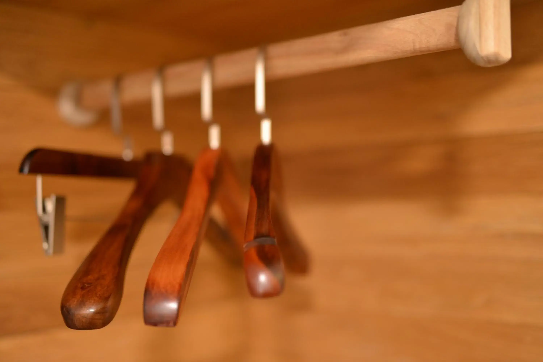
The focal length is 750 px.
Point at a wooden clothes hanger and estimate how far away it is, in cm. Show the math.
Location: (195, 220)
Edge pixels: (176, 324), (208, 61)
Size in pixels = sqrt((208 - 176)^2 + (324 - 61)^2) = 265 px
True size ≈ 20.9 cm
Distance from the camera = focal length * true size / size in pixels = 750 * 20.9 / 265 = 59.2 cm
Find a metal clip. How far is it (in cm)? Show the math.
Location: (50, 220)
Edge pixels: (40, 174), (56, 253)
Size in pixels = sqrt((56 - 40)^2 + (253 - 174)^2) = 81 px
True size ≈ 7.0 cm
Distance from the camera = focal length * true size / size in pixels = 750 * 7.0 / 81 = 64.8 cm
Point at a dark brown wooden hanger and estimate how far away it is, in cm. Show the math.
Location: (122, 235)
Edge pixels: (83, 328), (148, 153)
Size in pixels = sqrt((148 - 83)^2 + (328 - 153)^2) = 187 px
True size ≈ 15.3 cm
Distance from the camera = focal length * true size / size in pixels = 750 * 15.3 / 187 = 61.4 cm
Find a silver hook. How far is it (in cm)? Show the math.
Location: (262, 97)
Edge pixels: (259, 49), (265, 144)
Size in pixels = sqrt((265 - 259)^2 + (144 - 49)^2) = 95 px
True size ≈ 8.1 cm
Distance from the camera = focal length * true size / size in pixels = 750 * 8.1 / 95 = 63.9 cm
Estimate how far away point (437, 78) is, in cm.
74.2
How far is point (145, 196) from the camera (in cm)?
65.6
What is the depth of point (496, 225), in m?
0.70
